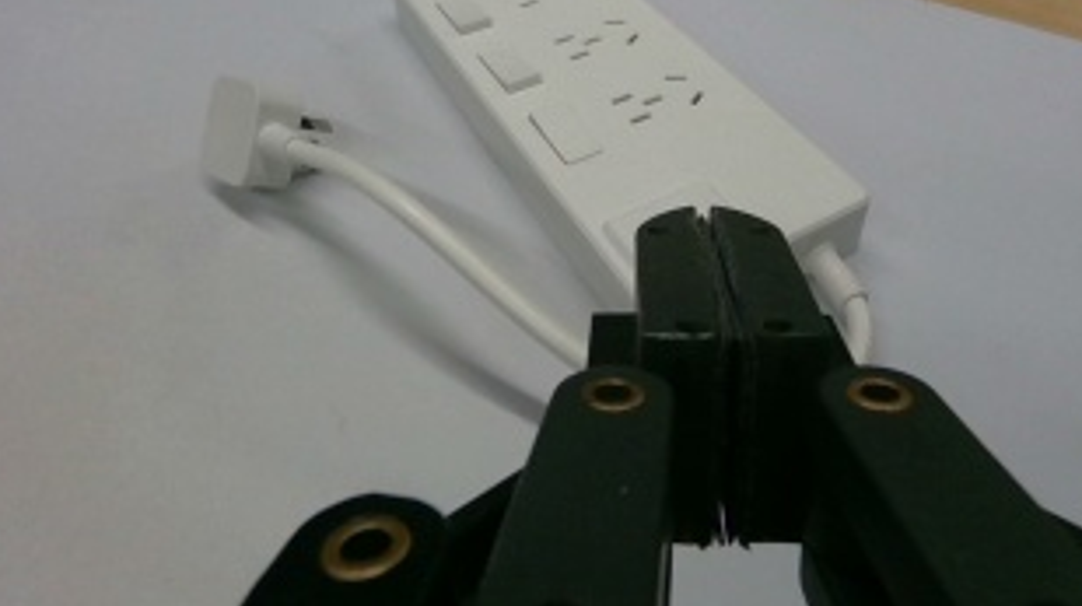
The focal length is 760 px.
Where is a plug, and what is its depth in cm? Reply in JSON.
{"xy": [246, 106], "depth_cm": 24.9}
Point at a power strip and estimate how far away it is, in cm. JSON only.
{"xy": [628, 134], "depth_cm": 25.6}
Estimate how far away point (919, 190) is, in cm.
27.4
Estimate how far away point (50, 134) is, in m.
0.293
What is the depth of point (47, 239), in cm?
25.5
